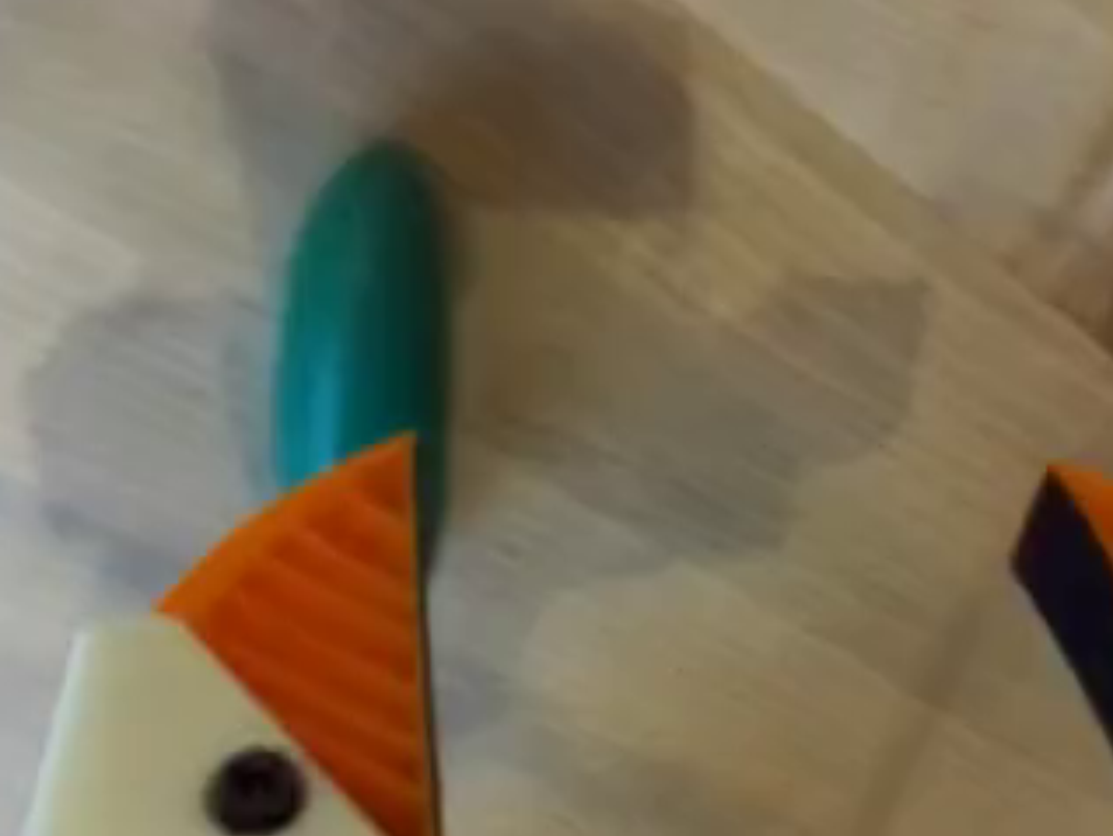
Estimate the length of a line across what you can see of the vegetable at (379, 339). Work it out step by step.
Actual span ≈ 3.2 cm
Endpoints: (274, 339), (449, 339)
Span in the image = 449 − 274 = 175 px
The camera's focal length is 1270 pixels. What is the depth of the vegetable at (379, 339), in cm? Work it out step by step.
Distance = focal length × actual span / span in the image = 1270 × 3.2 / 175 = 23.2 cm
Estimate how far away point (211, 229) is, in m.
0.24
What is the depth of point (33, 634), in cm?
25.9
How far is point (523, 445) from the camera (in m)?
0.27
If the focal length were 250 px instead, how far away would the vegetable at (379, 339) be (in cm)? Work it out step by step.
Distance = focal length × actual span / span in the image = 250 × 3.2 / 175 = 4.6 cm
